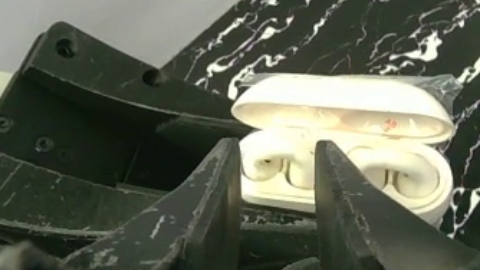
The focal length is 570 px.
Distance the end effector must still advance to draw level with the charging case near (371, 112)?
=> Close to 0.5 inches.
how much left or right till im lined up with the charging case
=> Maybe 1.1 inches right.
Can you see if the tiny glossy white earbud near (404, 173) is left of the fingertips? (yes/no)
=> no
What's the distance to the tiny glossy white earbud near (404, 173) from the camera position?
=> 6.2 inches or so.
